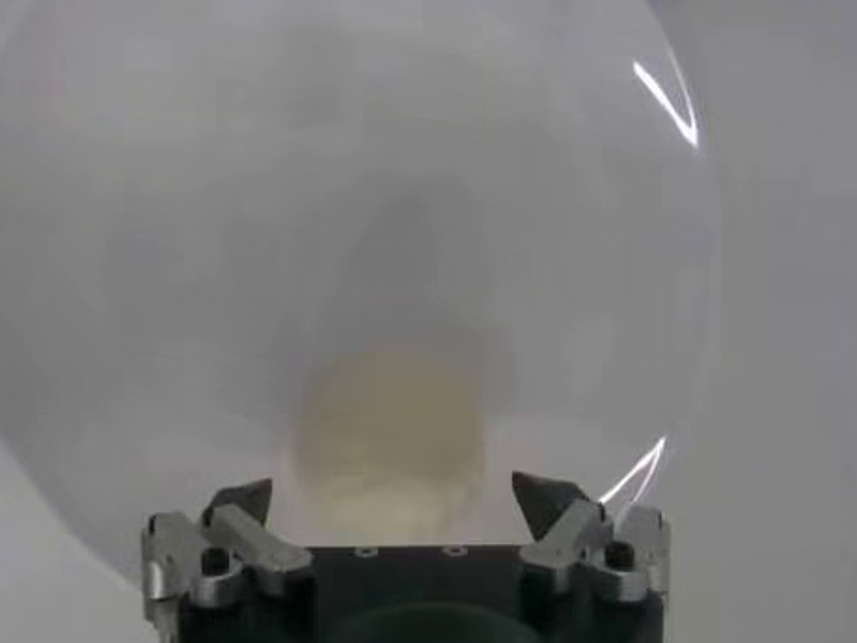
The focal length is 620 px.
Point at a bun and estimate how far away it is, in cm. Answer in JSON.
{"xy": [392, 429], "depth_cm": 26.9}
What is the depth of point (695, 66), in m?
0.301
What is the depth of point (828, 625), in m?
0.361
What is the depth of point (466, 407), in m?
0.278
